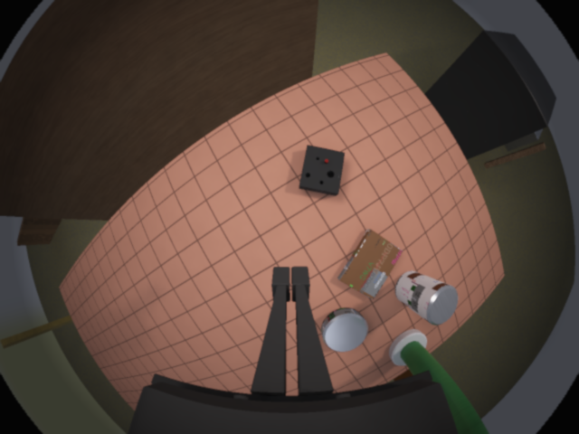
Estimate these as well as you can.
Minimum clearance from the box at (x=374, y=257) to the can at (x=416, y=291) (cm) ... 3.1 centimetres
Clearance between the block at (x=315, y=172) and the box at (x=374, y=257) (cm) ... 8.3 centimetres
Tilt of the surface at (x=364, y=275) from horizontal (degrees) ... 0 degrees
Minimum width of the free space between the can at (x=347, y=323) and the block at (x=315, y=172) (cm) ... 20.6 centimetres
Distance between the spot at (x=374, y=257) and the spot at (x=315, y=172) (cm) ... 17.9 centimetres
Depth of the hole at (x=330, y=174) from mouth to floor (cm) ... 1.5 centimetres
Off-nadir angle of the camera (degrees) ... 3 degrees
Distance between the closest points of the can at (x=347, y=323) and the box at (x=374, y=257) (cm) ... 3.4 centimetres
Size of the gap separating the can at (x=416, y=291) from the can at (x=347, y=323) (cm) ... 7.7 centimetres
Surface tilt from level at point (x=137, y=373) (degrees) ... 0 degrees
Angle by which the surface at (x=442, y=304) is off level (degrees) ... 0 degrees
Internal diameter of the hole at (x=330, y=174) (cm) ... 1.3 centimetres
